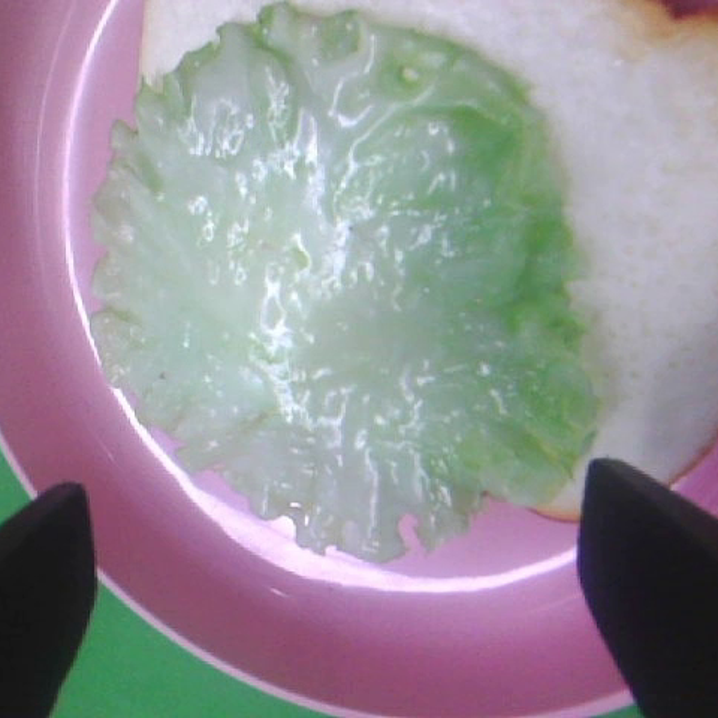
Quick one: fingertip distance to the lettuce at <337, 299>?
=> Around 5.0 centimetres to the lettuce at <337, 299>.
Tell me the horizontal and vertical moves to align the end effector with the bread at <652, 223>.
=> Just 5.6 centimetres right and 4.4 centimetres up.
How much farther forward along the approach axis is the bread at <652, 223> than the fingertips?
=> About 2.3 centimetres.
